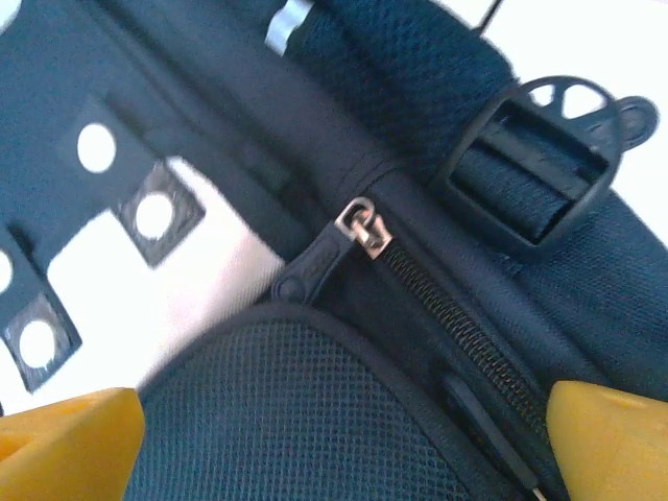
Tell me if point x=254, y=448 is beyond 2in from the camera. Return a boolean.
True
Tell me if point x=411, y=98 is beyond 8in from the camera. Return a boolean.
False
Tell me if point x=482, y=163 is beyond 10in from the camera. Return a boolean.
False
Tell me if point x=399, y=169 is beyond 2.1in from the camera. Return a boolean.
True
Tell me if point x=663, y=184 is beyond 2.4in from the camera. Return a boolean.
True
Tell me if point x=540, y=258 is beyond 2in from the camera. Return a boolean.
True
